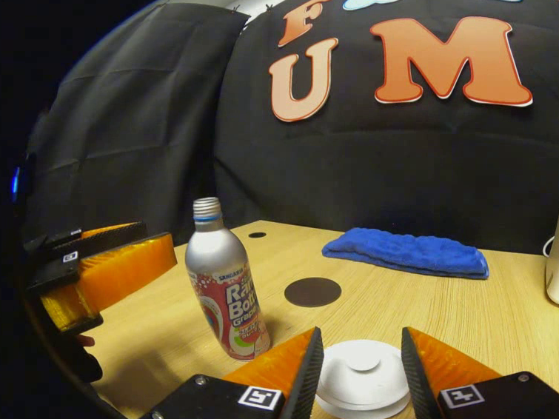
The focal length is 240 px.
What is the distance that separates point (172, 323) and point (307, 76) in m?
0.789

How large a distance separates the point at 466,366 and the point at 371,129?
1.924ft

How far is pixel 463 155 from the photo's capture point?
1.240ft

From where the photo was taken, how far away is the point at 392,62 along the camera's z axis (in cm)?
43.9

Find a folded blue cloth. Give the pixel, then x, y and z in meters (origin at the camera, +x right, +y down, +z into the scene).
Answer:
[406,251], at (0.250, 0.095, 0.416)

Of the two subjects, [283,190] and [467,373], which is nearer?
[467,373]

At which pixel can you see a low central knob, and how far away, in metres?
[364,360], 0.129 metres

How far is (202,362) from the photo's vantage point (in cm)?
22.1

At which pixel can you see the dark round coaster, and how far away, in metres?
(312, 292), 0.362 metres

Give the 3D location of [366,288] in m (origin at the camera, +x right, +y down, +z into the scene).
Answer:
(0.138, 0.149, 0.352)

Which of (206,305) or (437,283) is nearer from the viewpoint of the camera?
(206,305)

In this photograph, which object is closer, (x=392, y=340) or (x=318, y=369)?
(x=318, y=369)

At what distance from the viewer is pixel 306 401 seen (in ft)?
0.243

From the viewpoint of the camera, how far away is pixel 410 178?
48.8 centimetres

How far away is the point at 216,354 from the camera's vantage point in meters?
0.235

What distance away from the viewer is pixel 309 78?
2.129ft

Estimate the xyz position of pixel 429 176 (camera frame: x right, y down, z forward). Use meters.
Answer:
(0.331, -0.093, 0.451)

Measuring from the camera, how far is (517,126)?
0.263m

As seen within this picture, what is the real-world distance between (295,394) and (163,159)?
3.027 ft

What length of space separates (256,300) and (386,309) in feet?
0.625
